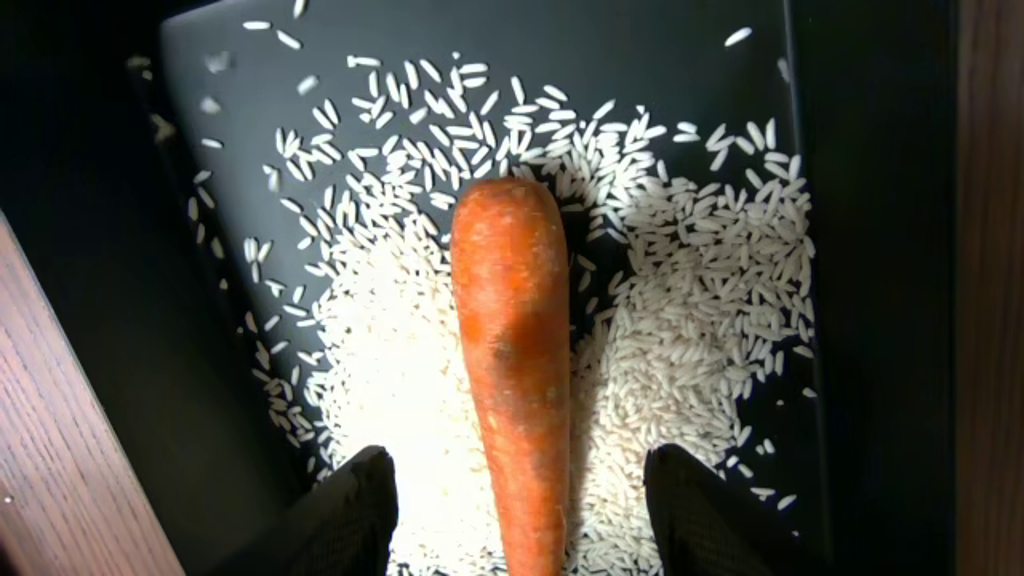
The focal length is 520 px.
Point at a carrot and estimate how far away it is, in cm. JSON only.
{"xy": [509, 269], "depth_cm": 11.8}
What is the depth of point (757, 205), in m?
0.132
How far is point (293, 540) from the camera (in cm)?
6.1
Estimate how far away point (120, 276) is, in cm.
13.1
